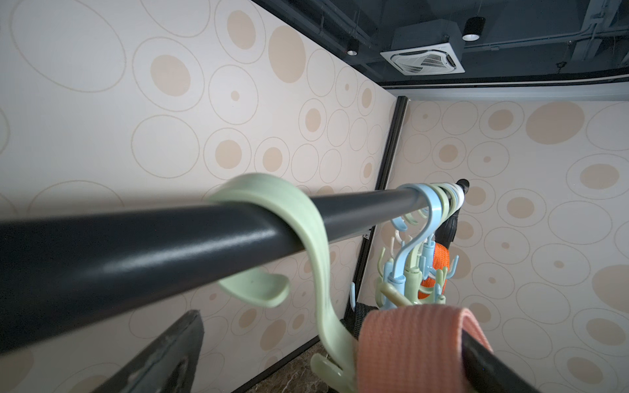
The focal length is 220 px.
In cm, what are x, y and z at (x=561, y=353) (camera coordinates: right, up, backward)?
(66.6, -39.5, -60.2)

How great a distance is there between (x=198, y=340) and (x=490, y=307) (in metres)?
0.907

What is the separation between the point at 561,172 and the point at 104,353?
1.120 m

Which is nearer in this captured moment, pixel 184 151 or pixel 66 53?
pixel 66 53

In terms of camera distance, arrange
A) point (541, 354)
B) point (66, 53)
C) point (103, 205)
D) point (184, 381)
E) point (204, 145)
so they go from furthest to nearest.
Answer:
point (541, 354) → point (204, 145) → point (103, 205) → point (66, 53) → point (184, 381)

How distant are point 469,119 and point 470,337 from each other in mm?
846

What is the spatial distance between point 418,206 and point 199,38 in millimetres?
434

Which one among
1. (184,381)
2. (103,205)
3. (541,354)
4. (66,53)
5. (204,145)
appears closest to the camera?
(184,381)

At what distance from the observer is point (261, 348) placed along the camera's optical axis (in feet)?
2.400

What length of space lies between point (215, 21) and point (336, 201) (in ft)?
1.448

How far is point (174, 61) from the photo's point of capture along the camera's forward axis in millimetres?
364

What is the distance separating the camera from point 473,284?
0.739 meters

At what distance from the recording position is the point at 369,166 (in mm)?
867

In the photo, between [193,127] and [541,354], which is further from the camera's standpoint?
[541,354]

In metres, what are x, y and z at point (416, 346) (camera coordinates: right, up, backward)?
(0.036, -0.049, -0.078)

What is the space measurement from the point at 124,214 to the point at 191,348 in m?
0.057

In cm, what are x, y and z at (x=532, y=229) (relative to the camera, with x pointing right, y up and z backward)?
(61.8, -8.8, -63.4)

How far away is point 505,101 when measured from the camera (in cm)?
66.6

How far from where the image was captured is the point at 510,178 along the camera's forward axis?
0.662m

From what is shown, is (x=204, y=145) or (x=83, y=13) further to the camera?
(x=204, y=145)

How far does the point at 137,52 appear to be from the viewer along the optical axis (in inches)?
13.01

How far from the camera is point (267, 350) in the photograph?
2.468 ft

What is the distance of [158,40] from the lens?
343 millimetres
